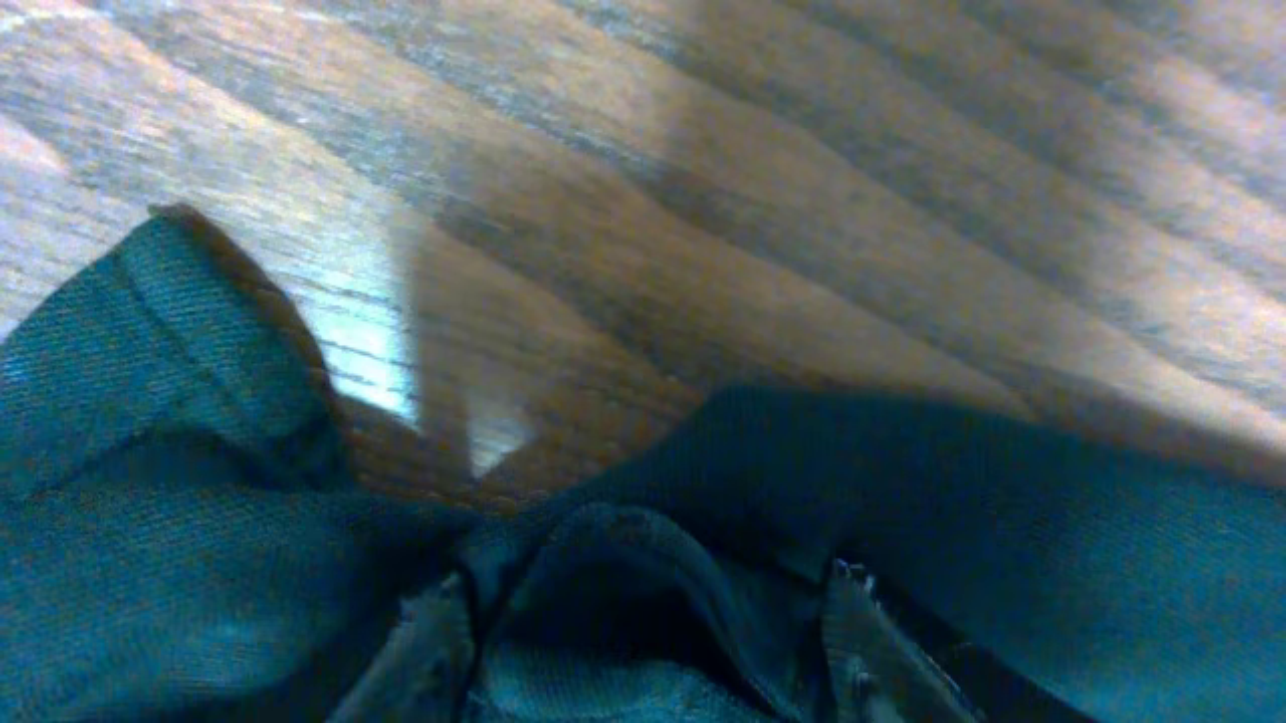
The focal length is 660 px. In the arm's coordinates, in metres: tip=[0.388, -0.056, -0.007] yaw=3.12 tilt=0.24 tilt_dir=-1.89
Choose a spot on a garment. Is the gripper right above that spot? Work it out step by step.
Garment: at (230, 591)
Spot straight below the gripper: (641, 592)
Gap right in the image ≈ -0.053 m
Gap up in the image ≈ 0.007 m
Image right, in the arm's axes = (cos(yaw), sin(yaw)) = (cos(3.12), sin(3.12)) = (-1.000, 0.022)
Image up, in the arm's axes = (-sin(yaw), cos(yaw)) = (-0.022, -1.000)
Move = gap right · image right + gap up · image up = -0.053 · (-1.000, 0.022) + 0.007 · (-0.022, -1.000) = (0.053, -0.008) m
Goal = tip + move = (0.388, -0.056) + (0.053, -0.008) = (0.441, -0.064) m
Length of the move = √(0.053² + (-0.008)²) = 0.054 m
Lined up (within 0.02 m)? 0.054 ≥ 0.02, so no
